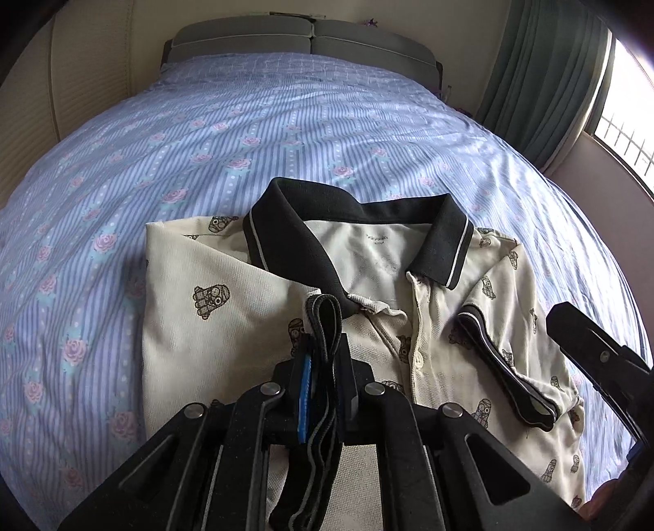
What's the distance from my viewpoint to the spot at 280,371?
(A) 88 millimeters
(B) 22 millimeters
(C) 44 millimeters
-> A
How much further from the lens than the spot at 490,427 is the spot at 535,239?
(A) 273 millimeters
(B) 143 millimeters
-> B
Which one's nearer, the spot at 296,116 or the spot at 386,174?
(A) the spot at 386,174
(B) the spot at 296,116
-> A
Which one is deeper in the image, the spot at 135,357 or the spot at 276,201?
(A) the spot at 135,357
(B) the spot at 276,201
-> B
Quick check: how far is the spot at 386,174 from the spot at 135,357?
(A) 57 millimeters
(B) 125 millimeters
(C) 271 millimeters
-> C
